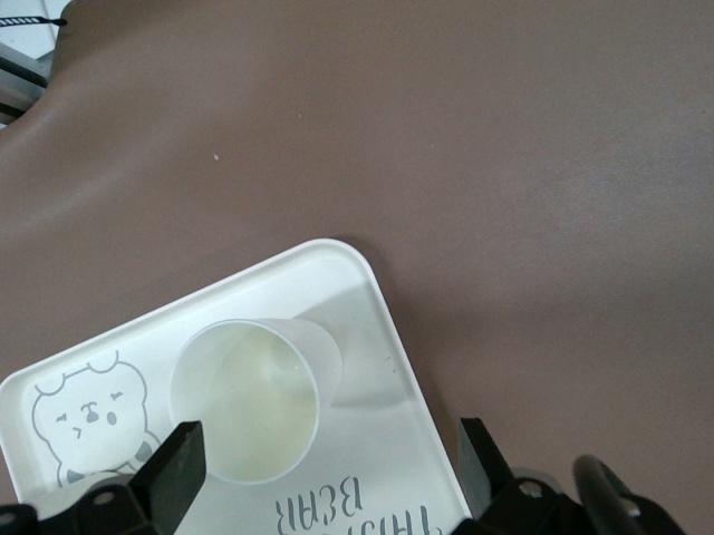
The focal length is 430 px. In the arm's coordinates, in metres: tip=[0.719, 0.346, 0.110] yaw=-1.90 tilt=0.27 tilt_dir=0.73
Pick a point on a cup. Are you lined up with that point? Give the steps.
Cup: pixel (259, 379)
Spot straight below the gripper: (381, 367)
Gap right in the picture ≈ -0.082 m
Gap up in the picture ≈ -0.010 m
Picture right, in the arm's axes = (cos(yaw), sin(yaw)) = (cos(-1.90), sin(-1.90)) = (-0.323, -0.946)
Picture up, in the arm's axes = (-sin(yaw), cos(yaw)) = (0.946, -0.323)
Move = gap right × picture right + gap up × picture up = -0.082 × (-0.323, -0.946) + (-0.010) × (0.946, -0.323) = (0.017, 0.081) m
Target = tip + move = (0.719, 0.346) + (0.017, 0.081) = (0.736, 0.427) m
Distance to move = √(0.017² + 0.081²) = 0.083 m
Lined up (within 0.02 m)? 0.083 ≥ 0.02, so no
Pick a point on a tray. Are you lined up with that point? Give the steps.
Tray: pixel (375, 474)
Spot straight below the gripper: (381, 367)
Gap right in the picture ≈ -0.006 m
Gap up in the picture ≈ -0.067 m
Picture right, in the arm's axes = (cos(yaw), sin(yaw)) = (cos(-1.90), sin(-1.90)) = (-0.323, -0.946)
Picture up, in the arm's axes = (-sin(yaw), cos(yaw)) = (0.946, -0.323)
Move = gap right × picture right + gap up × picture up = -0.006 × (-0.323, -0.946) + (-0.067) × (0.946, -0.323) = (-0.061, 0.027) m
Target = tip + move = (0.719, 0.346) + (-0.061, 0.027) = (0.658, 0.373) m
Distance to move = √((-0.061)² + 0.027²) = 0.067 m
Lined up (within 0.02 m)? 0.067 ≥ 0.02, so no
